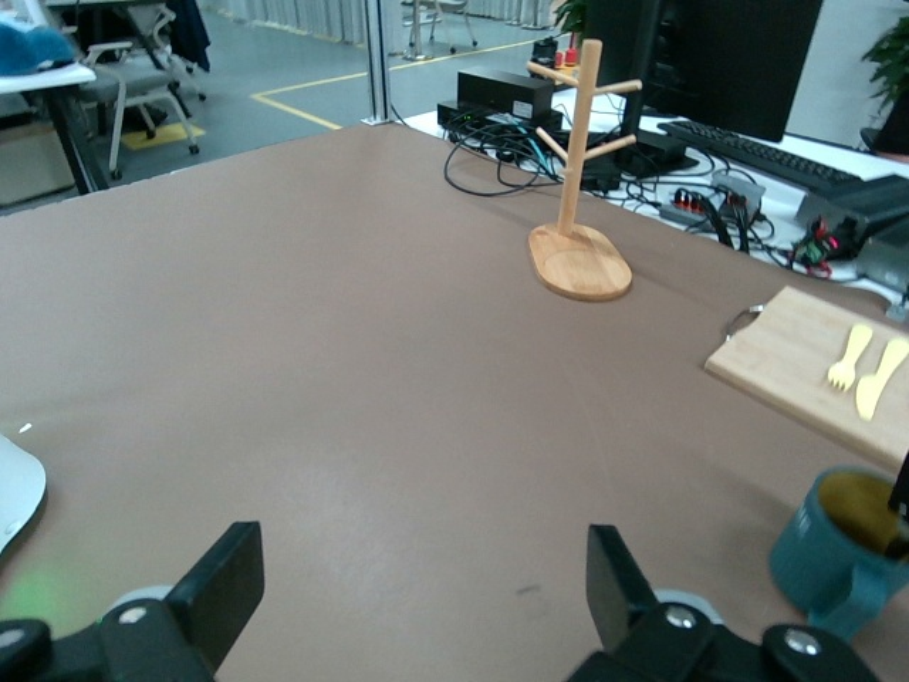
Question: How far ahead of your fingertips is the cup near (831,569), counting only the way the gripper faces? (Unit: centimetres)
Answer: Approximately 21.5 cm

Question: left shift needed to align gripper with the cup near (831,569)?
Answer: No

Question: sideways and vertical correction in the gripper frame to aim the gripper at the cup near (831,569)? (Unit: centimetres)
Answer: 27.5 cm to the right; 11.5 cm down

